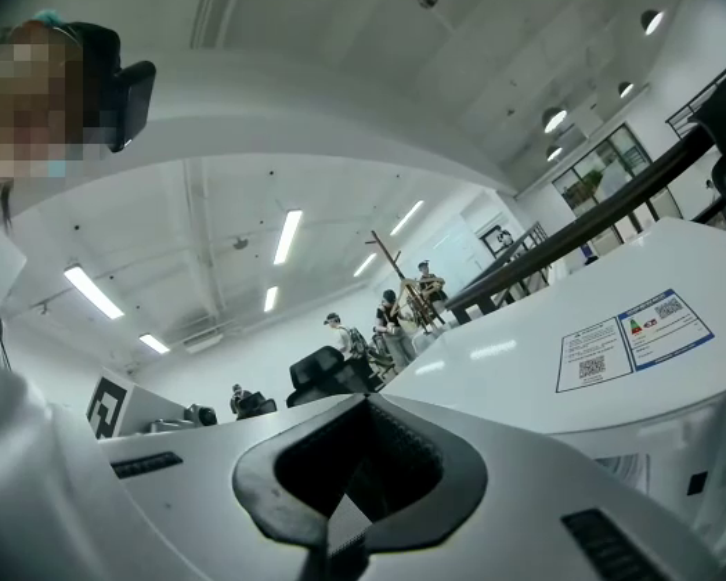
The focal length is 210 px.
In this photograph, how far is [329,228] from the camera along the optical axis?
10.400 feet

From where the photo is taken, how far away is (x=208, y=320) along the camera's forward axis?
136.60 inches

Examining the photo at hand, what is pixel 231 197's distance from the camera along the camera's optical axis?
1976mm

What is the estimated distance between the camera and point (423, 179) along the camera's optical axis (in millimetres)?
2963

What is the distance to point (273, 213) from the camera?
2.458 m

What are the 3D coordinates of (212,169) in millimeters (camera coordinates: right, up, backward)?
(-1475, 1144, -1601)

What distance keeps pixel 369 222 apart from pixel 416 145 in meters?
2.197

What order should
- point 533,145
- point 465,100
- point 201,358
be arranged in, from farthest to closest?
point 201,358, point 533,145, point 465,100

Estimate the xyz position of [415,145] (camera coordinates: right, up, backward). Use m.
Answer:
(0.363, 1.039, -1.268)

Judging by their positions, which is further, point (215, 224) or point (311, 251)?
point (311, 251)

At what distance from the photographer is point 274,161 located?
1.885 m

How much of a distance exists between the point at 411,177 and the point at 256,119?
108.39 inches

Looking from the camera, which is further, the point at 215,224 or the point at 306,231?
the point at 306,231

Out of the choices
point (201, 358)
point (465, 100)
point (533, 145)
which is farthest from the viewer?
point (201, 358)

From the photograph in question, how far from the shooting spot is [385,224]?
3.664 meters

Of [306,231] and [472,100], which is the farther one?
[306,231]

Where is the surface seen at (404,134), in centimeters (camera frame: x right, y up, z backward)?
(27.9, 111.0, -124.1)

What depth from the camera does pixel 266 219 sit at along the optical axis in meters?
2.482

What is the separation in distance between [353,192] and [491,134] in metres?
2.033

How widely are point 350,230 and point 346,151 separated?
7.729 feet

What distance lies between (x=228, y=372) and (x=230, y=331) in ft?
2.585

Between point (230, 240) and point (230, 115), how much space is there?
7.097 feet

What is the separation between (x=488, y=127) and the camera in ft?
6.087
